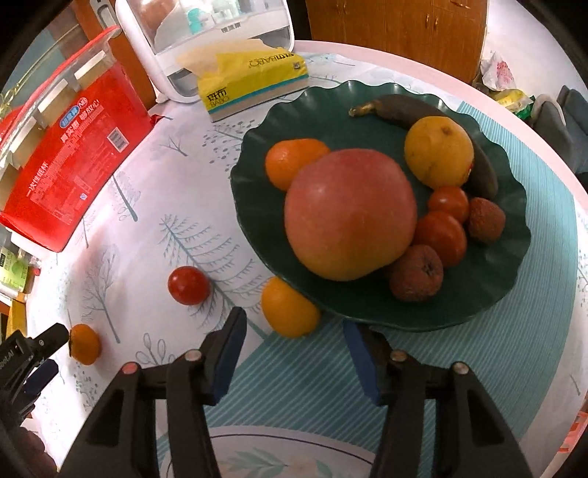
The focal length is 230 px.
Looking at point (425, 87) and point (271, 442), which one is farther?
point (425, 87)

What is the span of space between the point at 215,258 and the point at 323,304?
91 millimetres

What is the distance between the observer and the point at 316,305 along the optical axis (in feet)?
0.35

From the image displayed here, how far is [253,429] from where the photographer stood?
107 mm

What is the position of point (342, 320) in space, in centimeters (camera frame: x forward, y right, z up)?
(12.6, 2.8, -4.0)

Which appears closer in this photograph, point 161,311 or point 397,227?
point 397,227

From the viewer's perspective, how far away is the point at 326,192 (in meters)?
0.09

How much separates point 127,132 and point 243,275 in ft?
1.02

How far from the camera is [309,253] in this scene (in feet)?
0.32

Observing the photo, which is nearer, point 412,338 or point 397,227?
point 397,227

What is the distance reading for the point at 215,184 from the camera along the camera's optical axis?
188mm

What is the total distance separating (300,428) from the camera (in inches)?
4.10

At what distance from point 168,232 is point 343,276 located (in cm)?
15.7

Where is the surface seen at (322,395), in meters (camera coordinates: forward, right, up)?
(0.111, 0.016, -0.083)

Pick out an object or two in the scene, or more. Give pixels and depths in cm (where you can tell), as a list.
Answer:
- orange [289,308]: 10.7 cm
- plate [488,282]

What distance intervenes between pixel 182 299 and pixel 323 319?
0.295 ft

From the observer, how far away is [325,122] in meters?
0.19

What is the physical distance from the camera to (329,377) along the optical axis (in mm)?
115
